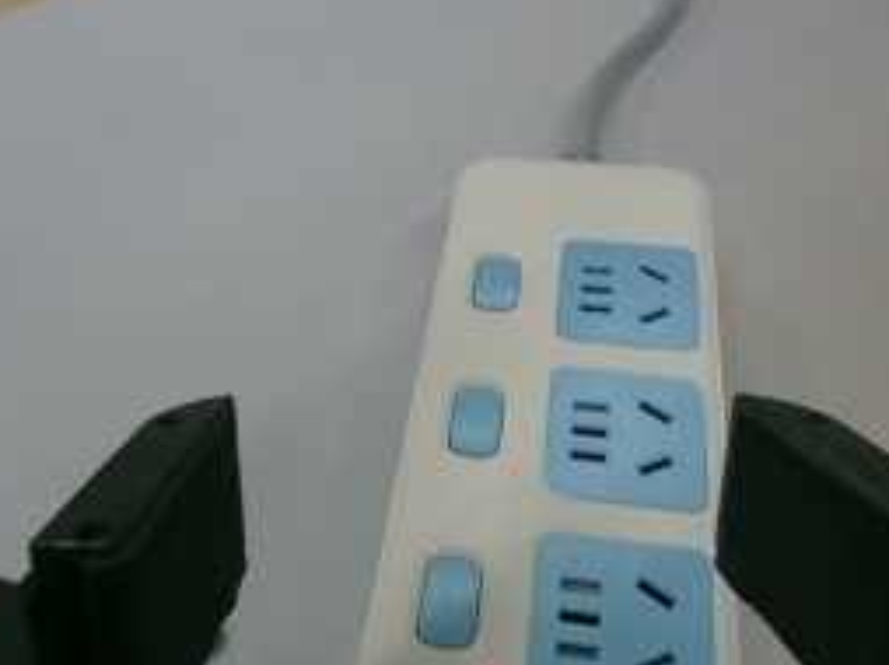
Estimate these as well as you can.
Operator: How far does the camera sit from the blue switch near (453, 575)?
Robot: 15.3 cm
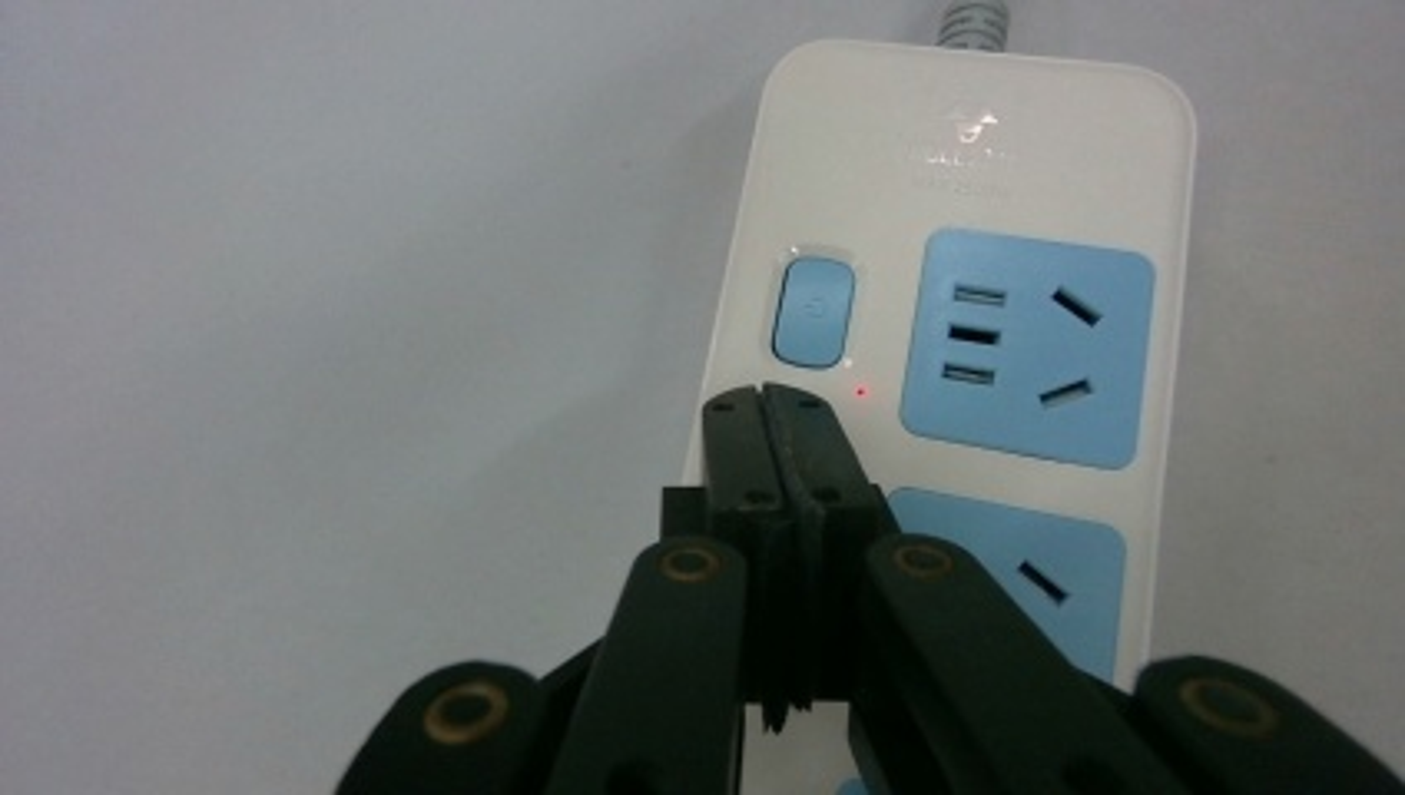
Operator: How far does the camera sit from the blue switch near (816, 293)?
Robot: 11.7 cm
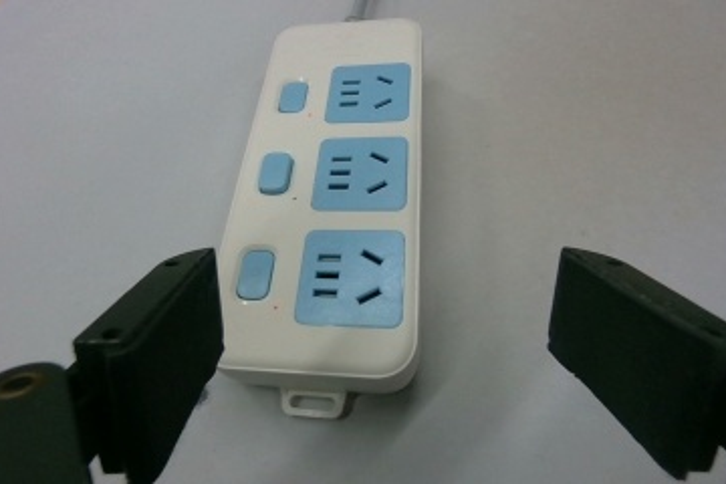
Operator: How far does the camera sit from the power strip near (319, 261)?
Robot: 14.9 cm
